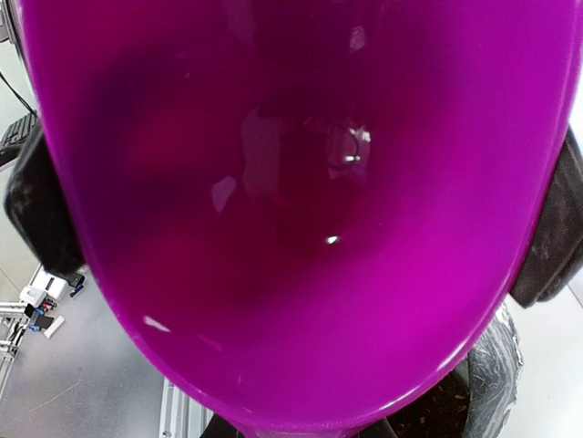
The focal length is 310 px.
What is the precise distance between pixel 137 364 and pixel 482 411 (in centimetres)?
52.9

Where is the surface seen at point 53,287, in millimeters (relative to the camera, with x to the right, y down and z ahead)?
(-585, 172, 629)

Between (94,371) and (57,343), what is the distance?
14.4cm

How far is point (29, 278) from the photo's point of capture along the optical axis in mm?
711

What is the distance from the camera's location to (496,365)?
18.6 cm

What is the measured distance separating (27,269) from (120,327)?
1.710ft

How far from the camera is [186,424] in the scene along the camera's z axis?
393 millimetres

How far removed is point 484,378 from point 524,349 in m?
0.347

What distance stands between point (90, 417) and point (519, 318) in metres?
0.794

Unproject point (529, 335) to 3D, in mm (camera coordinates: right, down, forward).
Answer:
(447, 211, 425)

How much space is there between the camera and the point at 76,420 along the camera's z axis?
0.387 meters

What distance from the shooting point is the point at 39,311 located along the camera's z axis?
1.921 feet

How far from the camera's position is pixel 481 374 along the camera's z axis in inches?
7.93

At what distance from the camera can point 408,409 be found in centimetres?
29.9

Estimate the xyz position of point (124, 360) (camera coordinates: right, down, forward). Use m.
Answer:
(-0.297, 0.260, 0.487)

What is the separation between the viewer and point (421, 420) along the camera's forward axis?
28.7 centimetres

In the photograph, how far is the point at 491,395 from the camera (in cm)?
17.7
